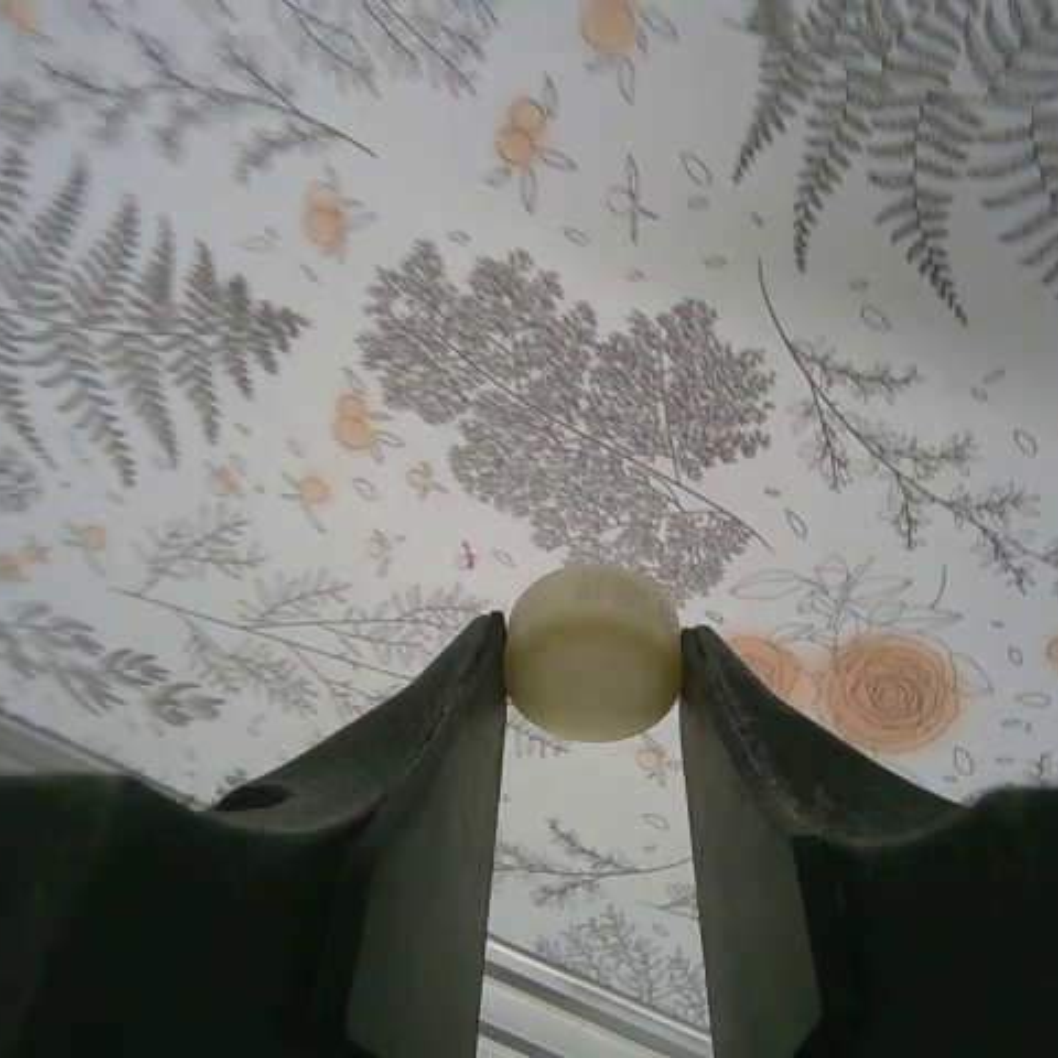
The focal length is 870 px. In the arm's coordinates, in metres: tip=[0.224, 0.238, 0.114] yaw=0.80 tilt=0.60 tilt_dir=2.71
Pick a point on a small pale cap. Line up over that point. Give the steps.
Small pale cap: pixel (591, 666)
Where the gripper would land: (593, 637)
Gap right in the picture ≈ 0.002 m
Gap up in the picture ≈ -0.001 m
Picture right, in the arm's axes = (cos(yaw), sin(yaw)) = (cos(0.80), sin(0.80)) = (0.697, 0.717)
Picture up, in the arm's axes = (-sin(yaw), cos(yaw)) = (-0.717, 0.697)
Move = gap right × picture right + gap up × picture up = 0.002 × (0.697, 0.717) + (-0.001) × (-0.717, 0.697) = (0.002, 0.001) m
Target = tip + move = (0.224, 0.238) + (0.002, 0.001) = (0.226, 0.239) m
Distance to move = √(0.002² + 0.001²) = 0.002 m
Lined up to begin with (within 0.02 m)? 0.002 < 0.02, so yes
